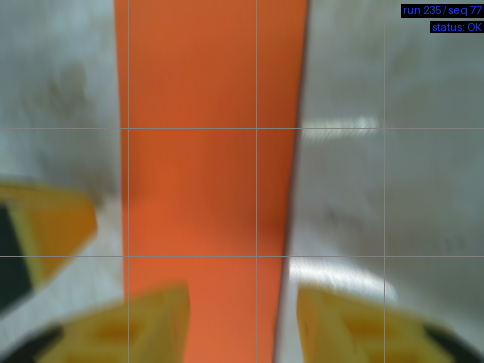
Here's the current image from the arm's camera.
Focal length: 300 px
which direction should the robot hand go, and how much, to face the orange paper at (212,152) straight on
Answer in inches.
left by 0.5 inches / up by 1.1 inches
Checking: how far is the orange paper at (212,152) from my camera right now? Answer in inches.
~5.1 inches
